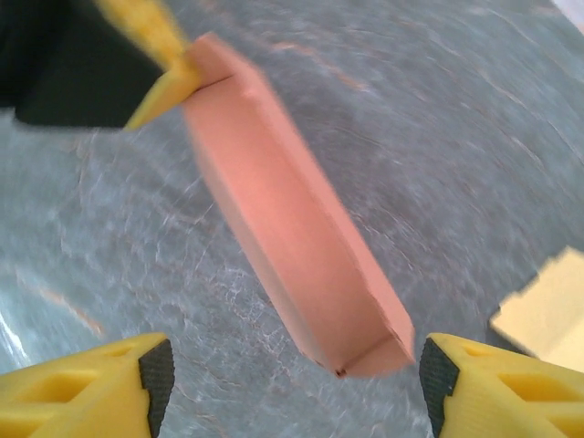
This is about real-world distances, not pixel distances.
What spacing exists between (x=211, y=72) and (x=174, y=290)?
0.15 m

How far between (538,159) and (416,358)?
20.8 cm

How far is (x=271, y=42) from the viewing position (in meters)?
0.30

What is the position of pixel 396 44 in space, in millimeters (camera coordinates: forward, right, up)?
(323, 92, 156)

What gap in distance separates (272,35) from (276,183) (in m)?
0.21

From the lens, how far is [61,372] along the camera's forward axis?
0.07 meters

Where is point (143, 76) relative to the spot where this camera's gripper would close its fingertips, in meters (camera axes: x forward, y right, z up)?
(0.034, -0.055, 0.085)

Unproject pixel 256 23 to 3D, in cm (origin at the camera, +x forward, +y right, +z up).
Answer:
(30.7, -3.4, 16.7)

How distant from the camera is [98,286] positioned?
237mm

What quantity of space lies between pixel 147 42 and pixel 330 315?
0.12 m

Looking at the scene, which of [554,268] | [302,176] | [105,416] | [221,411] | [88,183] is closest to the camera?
[105,416]

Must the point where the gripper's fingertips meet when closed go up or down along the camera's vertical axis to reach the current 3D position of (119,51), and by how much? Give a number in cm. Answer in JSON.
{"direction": "up", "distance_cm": 8.9}

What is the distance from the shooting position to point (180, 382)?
229 millimetres

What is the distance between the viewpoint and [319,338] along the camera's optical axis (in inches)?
5.59

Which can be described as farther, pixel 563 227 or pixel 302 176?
pixel 563 227

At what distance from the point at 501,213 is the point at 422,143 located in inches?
3.44

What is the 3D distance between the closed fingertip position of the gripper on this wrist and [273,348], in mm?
160

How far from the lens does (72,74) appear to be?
0.12m

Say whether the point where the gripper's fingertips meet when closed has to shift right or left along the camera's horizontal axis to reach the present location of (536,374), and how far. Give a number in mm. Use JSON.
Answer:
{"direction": "right", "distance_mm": 47}

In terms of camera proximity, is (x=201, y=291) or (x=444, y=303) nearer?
(x=201, y=291)

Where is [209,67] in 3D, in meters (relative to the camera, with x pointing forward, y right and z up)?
(0.158, -0.038, 0.066)

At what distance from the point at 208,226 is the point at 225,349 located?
0.09 m

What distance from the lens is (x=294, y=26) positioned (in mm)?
312

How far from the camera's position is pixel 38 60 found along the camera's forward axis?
0.11 metres

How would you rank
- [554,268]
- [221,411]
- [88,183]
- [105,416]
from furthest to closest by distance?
[554,268], [88,183], [221,411], [105,416]

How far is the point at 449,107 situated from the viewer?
31.3 centimetres

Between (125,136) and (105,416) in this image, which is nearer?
(105,416)
